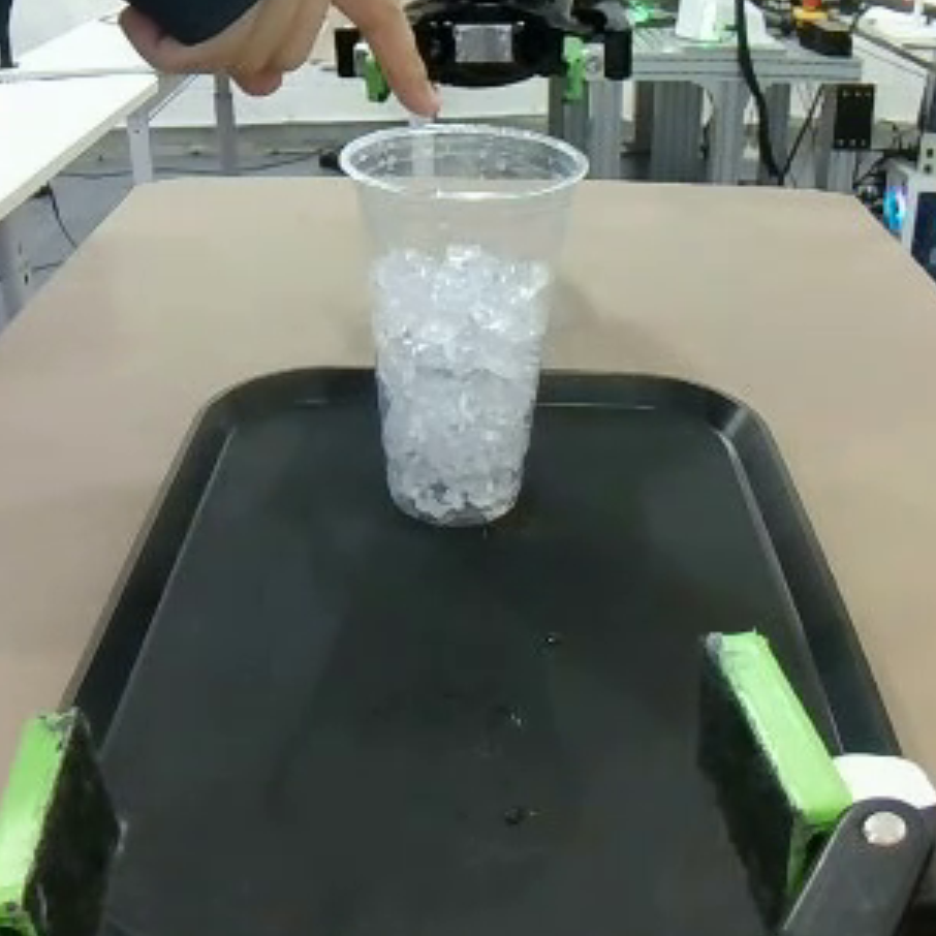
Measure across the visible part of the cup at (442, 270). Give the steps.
Actual size ≈ 15.6 cm
Edge pixels: (394, 502), (472, 126)
Size in the image = √((472 − 394)² + (502 − 126)²) = 384 px
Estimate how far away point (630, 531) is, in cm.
44.6
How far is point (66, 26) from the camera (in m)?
3.425
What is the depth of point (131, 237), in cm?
78.6
